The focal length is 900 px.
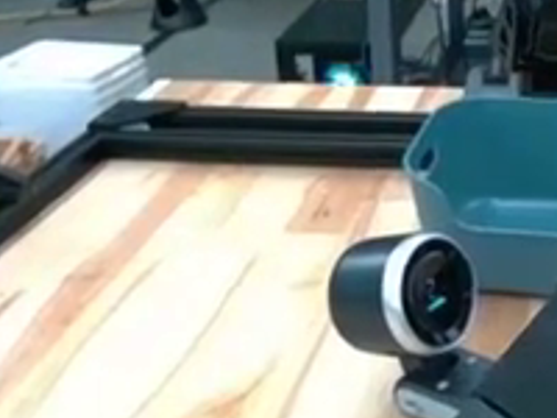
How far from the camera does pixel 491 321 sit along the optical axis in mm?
510

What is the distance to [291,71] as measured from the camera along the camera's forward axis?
91.84 inches

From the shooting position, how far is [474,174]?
0.626 meters

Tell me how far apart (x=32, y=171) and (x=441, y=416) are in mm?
409

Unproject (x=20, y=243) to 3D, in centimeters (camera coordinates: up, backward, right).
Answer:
(-2.2, -67.1, -16.6)

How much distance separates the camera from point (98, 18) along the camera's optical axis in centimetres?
418.9

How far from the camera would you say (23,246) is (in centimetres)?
66.7

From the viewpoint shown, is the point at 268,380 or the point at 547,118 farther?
the point at 547,118

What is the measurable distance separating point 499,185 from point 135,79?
93.26 inches

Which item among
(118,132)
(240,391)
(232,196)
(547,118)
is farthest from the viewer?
(118,132)

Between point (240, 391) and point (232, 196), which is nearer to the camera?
point (240, 391)

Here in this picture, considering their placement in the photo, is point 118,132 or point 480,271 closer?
point 480,271

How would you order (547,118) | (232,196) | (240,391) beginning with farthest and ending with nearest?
(232,196) → (547,118) → (240,391)

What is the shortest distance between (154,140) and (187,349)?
28.4 centimetres

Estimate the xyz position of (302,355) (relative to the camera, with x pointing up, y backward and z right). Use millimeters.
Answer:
(-80, -509, 15)

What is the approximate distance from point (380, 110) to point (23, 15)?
3718mm

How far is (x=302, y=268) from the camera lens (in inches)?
23.33

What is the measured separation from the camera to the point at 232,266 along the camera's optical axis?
608 millimetres

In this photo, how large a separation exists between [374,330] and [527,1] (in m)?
0.316

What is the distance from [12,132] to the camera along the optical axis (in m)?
2.737

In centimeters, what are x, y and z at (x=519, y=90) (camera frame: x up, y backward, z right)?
(9.1, -67.7, 18.4)

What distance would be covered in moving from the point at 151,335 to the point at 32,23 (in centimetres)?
383.2

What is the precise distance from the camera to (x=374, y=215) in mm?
643
